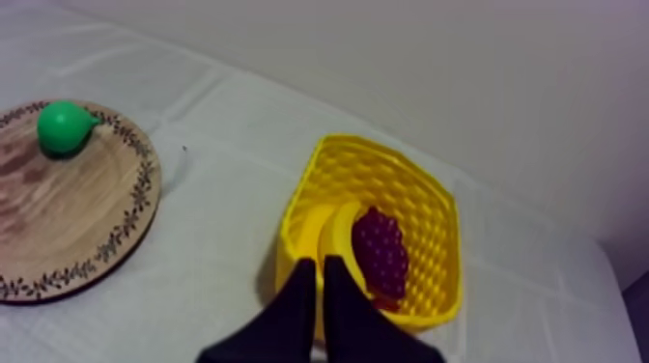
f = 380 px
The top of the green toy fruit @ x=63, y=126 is 5 cm above the table.
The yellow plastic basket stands 11 cm high.
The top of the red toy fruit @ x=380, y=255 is 5 cm above the table.
